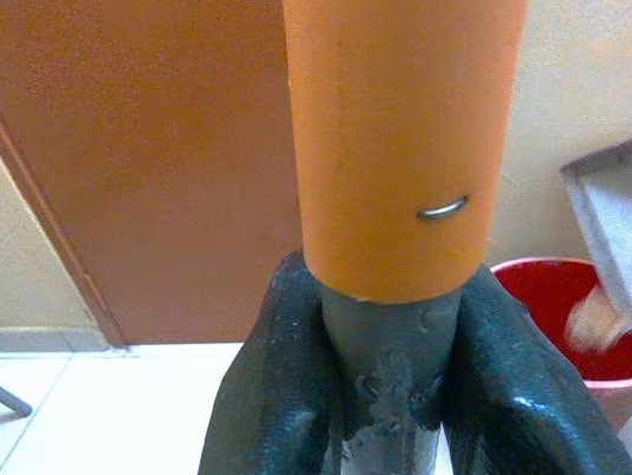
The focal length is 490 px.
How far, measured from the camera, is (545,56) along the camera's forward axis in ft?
2.170

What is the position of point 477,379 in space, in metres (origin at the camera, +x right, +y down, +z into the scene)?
(0.021, 0.019, 0.062)

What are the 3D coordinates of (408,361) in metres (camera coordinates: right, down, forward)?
(0.013, 0.017, 0.065)

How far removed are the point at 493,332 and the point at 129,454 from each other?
100.0 centimetres

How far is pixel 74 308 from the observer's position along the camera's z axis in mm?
1067

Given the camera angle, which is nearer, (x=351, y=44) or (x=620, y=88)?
(x=351, y=44)

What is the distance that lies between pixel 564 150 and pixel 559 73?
0.125m

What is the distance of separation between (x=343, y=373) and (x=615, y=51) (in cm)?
75.8

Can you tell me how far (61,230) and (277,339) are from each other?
0.997 meters

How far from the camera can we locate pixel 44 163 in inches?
34.20

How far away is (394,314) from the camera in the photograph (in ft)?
0.196

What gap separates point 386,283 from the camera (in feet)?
0.187

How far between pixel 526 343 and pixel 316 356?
28 millimetres

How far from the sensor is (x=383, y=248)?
55mm

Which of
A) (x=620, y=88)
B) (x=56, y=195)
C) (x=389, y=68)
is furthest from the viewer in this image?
(x=56, y=195)

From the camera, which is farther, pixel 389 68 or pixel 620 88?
pixel 620 88

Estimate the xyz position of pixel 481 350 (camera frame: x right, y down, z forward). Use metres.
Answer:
(0.022, 0.015, 0.064)

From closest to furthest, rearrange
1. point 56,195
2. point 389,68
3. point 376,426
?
point 389,68
point 376,426
point 56,195

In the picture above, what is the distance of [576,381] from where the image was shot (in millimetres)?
61

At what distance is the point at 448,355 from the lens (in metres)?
0.069

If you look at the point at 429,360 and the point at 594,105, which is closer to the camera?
the point at 429,360

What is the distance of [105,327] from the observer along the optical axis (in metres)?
1.082

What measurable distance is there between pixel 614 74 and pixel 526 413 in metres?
0.768
